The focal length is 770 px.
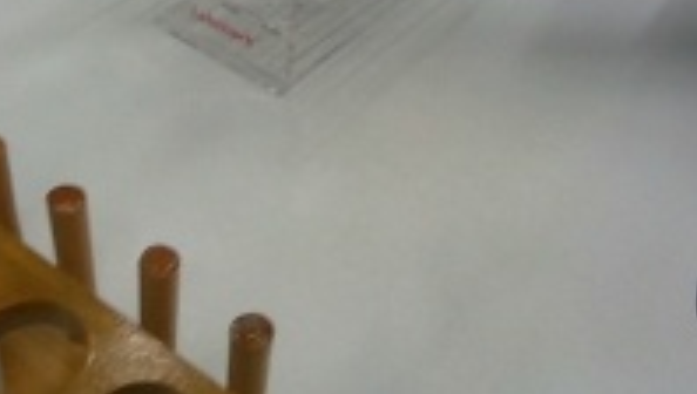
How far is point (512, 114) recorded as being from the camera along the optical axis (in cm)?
35.5

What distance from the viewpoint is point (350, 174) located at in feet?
1.03

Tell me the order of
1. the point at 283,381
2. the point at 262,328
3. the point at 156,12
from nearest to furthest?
the point at 262,328, the point at 283,381, the point at 156,12

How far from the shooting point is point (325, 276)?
0.28 m

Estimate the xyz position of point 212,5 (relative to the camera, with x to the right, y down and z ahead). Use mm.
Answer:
(-61, -86, 336)

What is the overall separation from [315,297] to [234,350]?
10.0cm

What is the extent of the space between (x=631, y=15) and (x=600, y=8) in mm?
17

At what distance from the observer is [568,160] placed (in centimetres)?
33.9

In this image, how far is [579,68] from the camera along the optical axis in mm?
386

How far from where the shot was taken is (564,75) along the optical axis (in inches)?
15.01

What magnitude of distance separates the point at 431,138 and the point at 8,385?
0.737 ft

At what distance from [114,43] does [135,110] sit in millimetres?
49

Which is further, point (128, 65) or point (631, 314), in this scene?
point (128, 65)

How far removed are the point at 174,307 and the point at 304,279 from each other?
88mm

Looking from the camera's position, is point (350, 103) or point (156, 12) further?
point (156, 12)

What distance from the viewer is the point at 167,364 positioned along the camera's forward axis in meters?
0.15

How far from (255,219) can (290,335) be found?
0.05 m

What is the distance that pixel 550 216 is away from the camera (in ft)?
1.03

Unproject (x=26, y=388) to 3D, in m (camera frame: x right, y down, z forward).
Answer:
(-0.062, 0.037, 0.145)

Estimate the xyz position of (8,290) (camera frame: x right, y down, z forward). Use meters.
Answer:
(-0.071, 0.020, 0.154)

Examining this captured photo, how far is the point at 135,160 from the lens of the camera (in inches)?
11.85

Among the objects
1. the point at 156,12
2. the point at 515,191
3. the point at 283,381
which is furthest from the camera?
the point at 156,12

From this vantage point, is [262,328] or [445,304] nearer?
[262,328]
